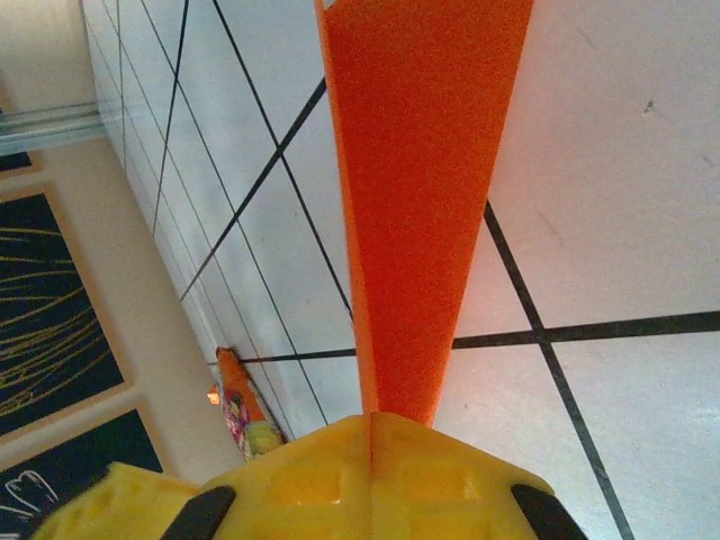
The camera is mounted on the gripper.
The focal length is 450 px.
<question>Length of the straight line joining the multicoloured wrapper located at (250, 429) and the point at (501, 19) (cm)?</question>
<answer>38.8 cm.</answer>
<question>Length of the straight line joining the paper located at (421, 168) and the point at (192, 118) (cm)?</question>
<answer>22.3 cm.</answer>
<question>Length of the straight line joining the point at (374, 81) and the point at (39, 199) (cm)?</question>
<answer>71.0 cm.</answer>
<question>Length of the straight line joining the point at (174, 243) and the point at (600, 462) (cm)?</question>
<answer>49.1 cm.</answer>
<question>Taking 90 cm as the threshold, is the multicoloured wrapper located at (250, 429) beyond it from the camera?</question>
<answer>No.</answer>
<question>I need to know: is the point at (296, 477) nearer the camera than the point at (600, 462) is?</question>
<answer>Yes.</answer>
